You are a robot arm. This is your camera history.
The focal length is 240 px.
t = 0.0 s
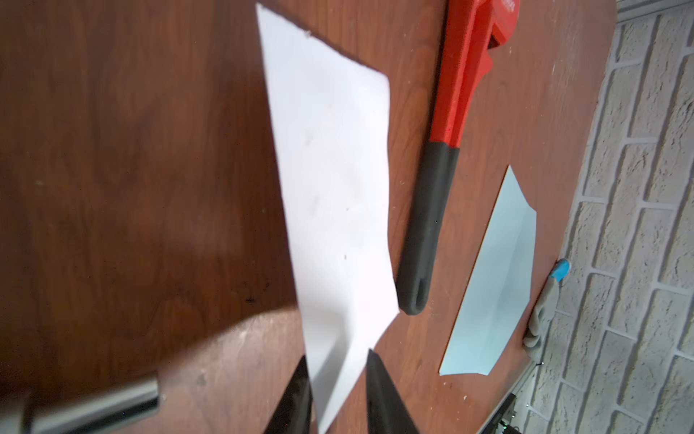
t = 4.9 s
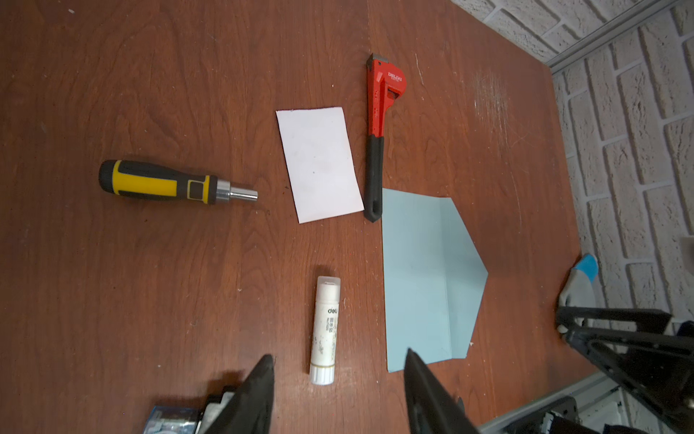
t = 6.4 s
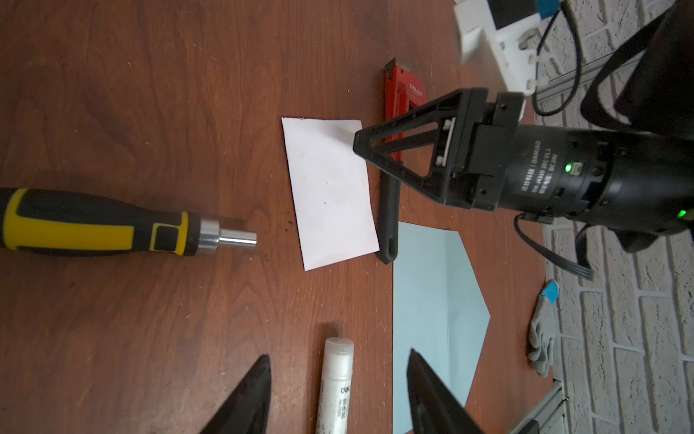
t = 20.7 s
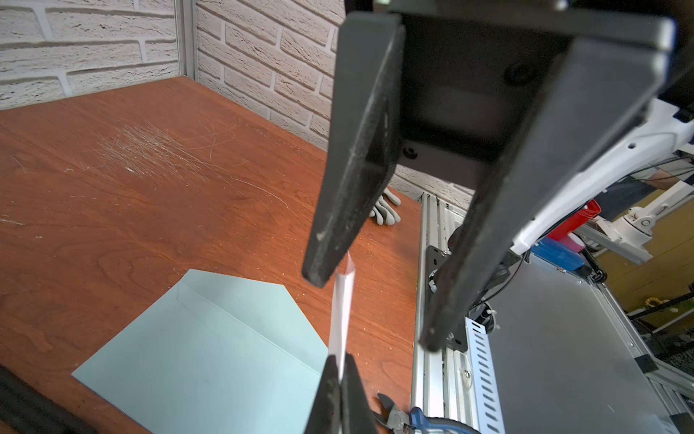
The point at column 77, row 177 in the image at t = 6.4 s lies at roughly 13.4 cm from the camera.
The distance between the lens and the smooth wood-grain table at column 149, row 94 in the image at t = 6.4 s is 15.7 cm.
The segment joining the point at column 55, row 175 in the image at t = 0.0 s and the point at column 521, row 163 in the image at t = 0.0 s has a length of 37.9 cm.
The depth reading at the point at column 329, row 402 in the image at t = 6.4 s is 19.5 cm.
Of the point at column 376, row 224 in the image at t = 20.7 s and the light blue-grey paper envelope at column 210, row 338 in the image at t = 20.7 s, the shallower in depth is the light blue-grey paper envelope at column 210, row 338 in the image at t = 20.7 s.
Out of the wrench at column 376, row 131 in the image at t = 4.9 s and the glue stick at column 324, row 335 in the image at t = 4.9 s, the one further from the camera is the wrench.
